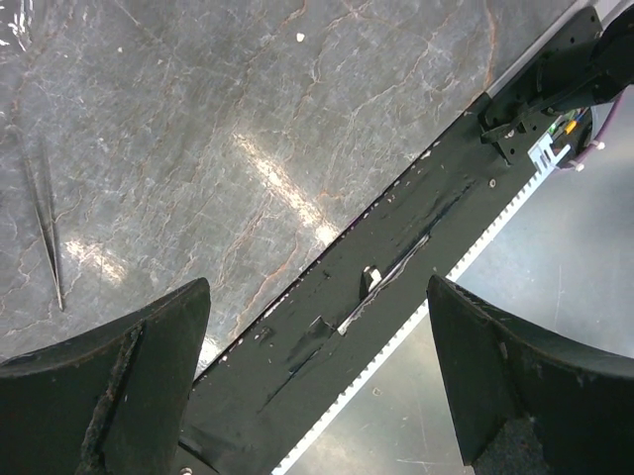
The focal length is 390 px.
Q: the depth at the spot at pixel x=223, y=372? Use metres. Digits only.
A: 0.33
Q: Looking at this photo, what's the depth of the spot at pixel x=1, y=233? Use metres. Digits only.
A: 0.26
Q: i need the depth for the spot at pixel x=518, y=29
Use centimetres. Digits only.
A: 40
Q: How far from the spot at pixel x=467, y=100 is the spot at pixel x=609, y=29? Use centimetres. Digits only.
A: 12
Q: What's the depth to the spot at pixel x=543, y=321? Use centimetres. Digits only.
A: 47
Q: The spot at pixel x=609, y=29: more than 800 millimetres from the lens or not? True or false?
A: false
